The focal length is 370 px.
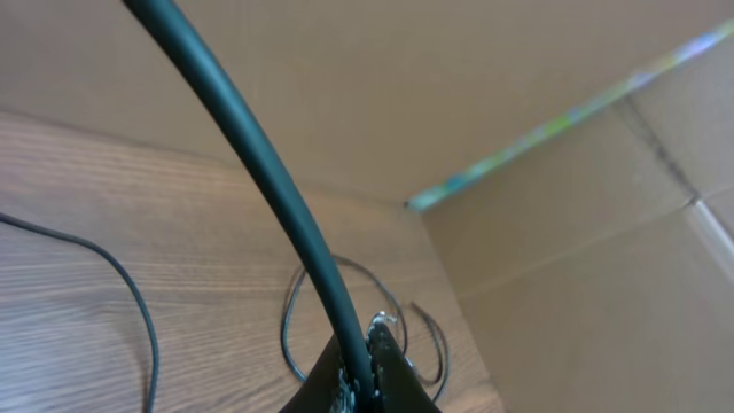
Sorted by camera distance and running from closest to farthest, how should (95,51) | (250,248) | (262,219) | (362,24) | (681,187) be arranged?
(95,51) → (362,24) → (250,248) → (262,219) → (681,187)

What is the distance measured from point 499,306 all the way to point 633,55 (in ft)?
1.62

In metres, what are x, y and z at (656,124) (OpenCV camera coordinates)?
(0.503, -0.144, 0.643)

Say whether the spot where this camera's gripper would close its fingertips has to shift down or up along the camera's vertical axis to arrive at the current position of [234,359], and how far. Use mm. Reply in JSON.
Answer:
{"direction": "down", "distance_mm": 110}

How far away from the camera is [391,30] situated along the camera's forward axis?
1.225 ft

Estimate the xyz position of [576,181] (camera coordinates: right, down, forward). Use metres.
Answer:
(0.394, -0.048, 0.703)

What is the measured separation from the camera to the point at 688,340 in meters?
0.58

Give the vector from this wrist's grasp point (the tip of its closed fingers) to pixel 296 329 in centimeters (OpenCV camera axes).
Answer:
(-8.1, 10.7, 33.1)

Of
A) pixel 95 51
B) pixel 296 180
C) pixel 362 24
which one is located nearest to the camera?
pixel 95 51

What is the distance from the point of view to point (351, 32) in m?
0.36

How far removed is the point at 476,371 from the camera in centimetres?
70.7

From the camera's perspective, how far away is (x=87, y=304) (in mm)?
281

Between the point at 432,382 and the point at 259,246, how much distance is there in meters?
0.35

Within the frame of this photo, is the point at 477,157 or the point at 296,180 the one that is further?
the point at 477,157

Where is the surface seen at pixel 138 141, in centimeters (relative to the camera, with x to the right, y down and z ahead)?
(-23.7, -6.7, 38.1)

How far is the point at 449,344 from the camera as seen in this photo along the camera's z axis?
676 millimetres

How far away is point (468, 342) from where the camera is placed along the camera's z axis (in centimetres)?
73.9

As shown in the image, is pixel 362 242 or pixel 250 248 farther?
pixel 362 242

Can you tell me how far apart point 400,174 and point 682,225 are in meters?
0.47

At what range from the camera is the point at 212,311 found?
35.8 centimetres

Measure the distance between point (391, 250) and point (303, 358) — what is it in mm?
311

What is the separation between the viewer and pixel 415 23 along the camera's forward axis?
37.6cm

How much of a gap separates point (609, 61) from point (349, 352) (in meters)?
0.68

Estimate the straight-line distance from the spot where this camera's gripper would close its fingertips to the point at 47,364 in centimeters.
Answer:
27.2

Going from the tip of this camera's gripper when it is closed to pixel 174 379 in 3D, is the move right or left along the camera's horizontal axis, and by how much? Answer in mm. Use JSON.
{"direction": "left", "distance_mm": 157}

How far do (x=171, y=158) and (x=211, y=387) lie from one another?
24.1 cm

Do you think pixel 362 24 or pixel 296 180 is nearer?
pixel 362 24
